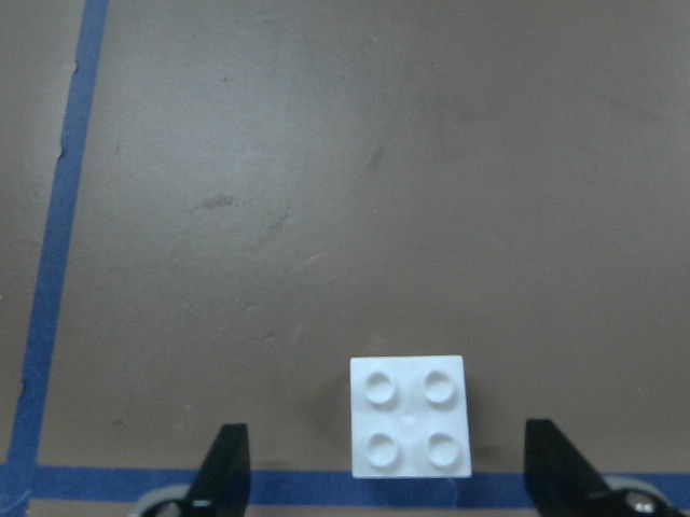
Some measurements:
- State how much farther from the camera the point at (400, 214) is than the point at (412, 473). Reply in plain English.
- The point at (400, 214) is more remote from the camera than the point at (412, 473) by 4.0 cm.
- How much distance separates the camera from the point at (26, 406)? Reply in plain English.
- The point at (26, 406) sits 16.5 cm from the camera.
- Along the viewing direction, how far away is the point at (461, 243)? Reply in plain English.
- The camera depth at the point at (461, 243) is 16.9 cm.
- the depth at the point at (449, 155)? Reply in plain English.
- From the lens, the point at (449, 155) is about 17.8 cm away.
- How far into the scene is the point at (24, 337), counting from the camera? Reply in plain English.
- The point at (24, 337) lies at roughly 17.1 cm from the camera.
- I'd like the distance from the camera to the point at (138, 270). Reply in plain English.
- The distance between the camera and the point at (138, 270) comes out to 17.5 cm.
